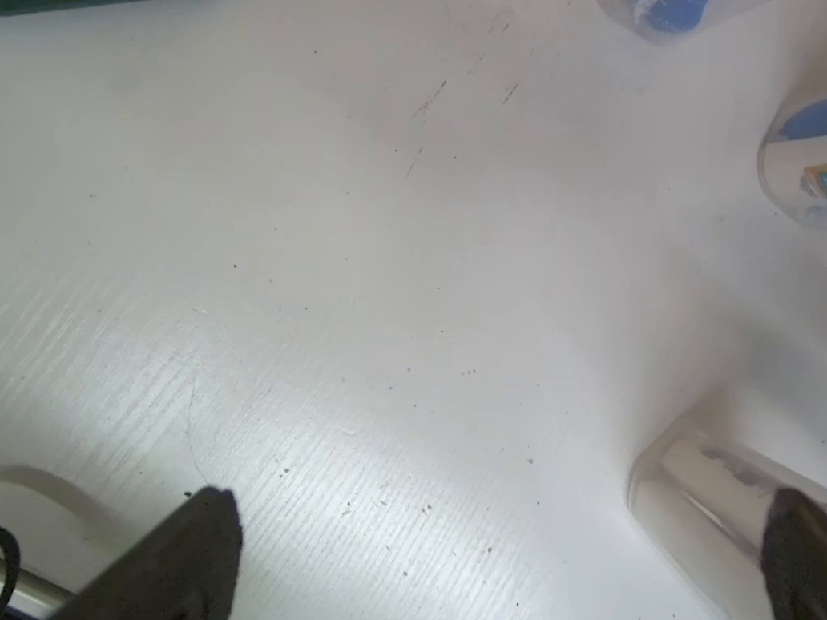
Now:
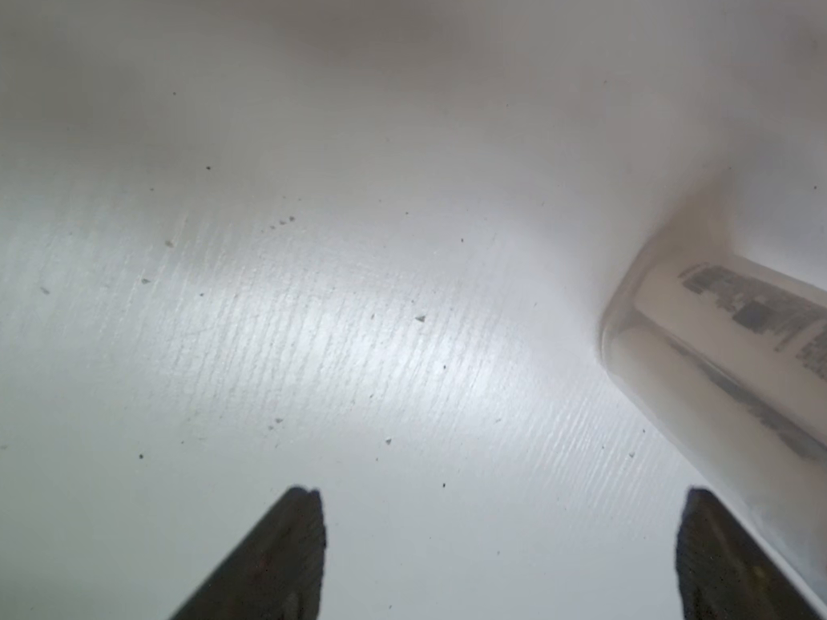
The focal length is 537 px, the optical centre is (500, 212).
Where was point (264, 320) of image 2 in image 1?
[442, 432]
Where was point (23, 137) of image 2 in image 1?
[366, 295]
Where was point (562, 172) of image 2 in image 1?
[637, 382]
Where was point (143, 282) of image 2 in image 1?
[390, 389]
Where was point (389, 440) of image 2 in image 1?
[490, 549]
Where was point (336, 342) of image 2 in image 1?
[477, 461]
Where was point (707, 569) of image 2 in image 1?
on the gripper
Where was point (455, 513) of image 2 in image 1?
out of view
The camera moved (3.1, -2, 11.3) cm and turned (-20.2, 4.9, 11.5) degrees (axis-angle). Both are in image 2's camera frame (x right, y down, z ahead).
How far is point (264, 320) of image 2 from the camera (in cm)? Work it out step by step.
Match in image 1: (442, 432)
Lens distortion: small, but non-square pixels can throw off triangulation
Depth by eye ≈ 16.2 cm
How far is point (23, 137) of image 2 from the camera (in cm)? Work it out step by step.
Match in image 1: (366, 295)
Lens distortion: small
Corrected for the turn = (366, 295) rotated by (20.2, -4.9, -11.5) degrees = (317, 135)
Parallax in x = 317 − 23 = 294 px
Pixels from centre = 317 − 500 = -183 px
Depth = (focal length × move right − pixels from centre × move ahead) / parallax = (537 × 3.1 − (-183) × 11.3) / 294 = (1664.7 − (-2067.9)) / 294 = 3732.6 / 294 = 12.7 cm
